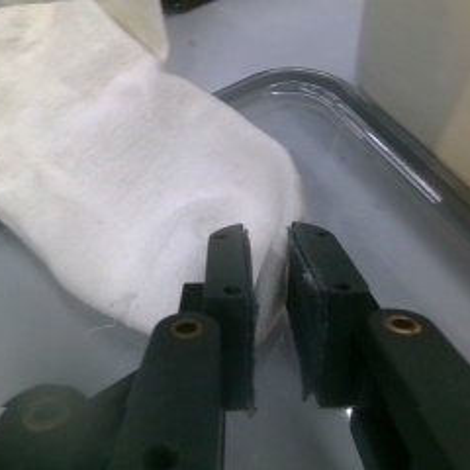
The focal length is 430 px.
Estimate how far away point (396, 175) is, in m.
0.14
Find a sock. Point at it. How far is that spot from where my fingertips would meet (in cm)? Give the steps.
Where the fingertips would meet: at (264, 267), depth ~ 11.2 cm
Sock: at (98, 167), depth ~ 12.7 cm
Forward = object depth - fingertip depth = 12.7 - 11.2 = 1.5 cm
Right of the fingertips ~ -4.8 cm
Down from the fingertips ~ -2.9 cm
Total distance = sqrt(forward**2 + right**2 + down**2) = sqrt(1.5**2 + (-4.8)**2 + (-2.9)**2) = 5.8 cm
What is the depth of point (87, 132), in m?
0.14
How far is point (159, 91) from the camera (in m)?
0.14
